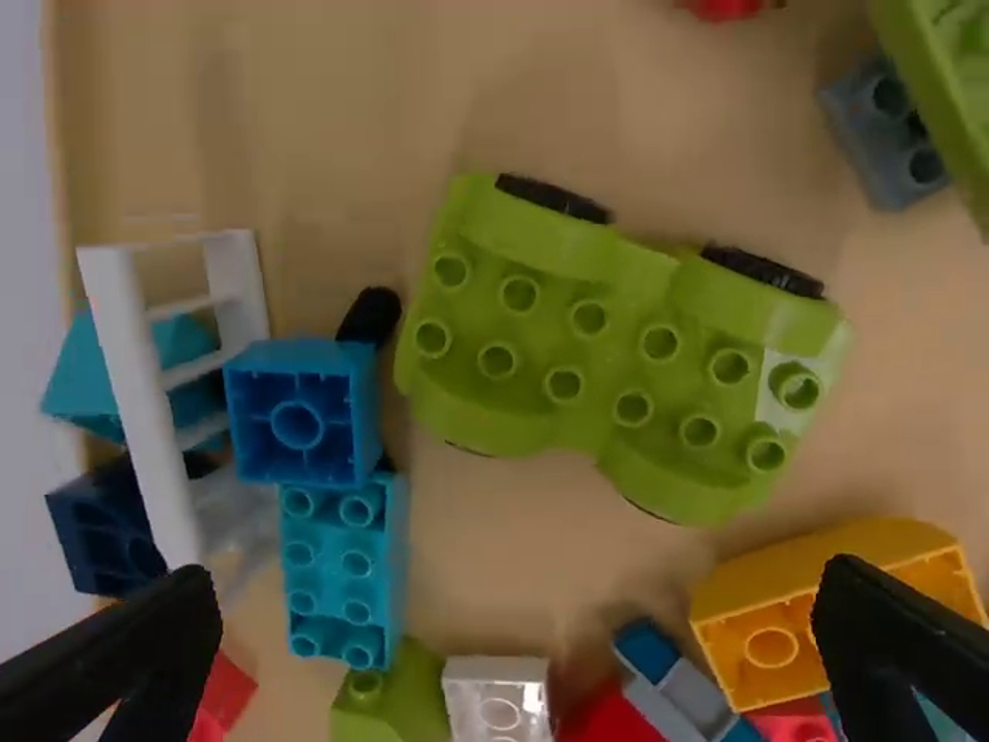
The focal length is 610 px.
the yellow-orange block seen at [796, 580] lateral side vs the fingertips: right
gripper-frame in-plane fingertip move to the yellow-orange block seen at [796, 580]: 7.4 centimetres right; 4.2 centimetres down
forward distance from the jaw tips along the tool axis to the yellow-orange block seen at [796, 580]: 4.5 centimetres
